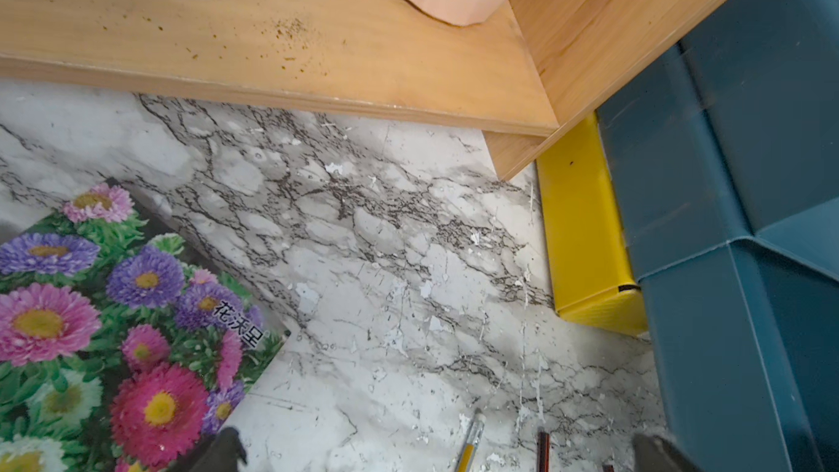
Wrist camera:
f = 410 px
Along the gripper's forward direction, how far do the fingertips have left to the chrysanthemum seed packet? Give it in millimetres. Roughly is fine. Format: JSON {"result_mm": 55}
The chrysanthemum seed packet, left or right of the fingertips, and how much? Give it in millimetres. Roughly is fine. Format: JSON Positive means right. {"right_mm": -143}
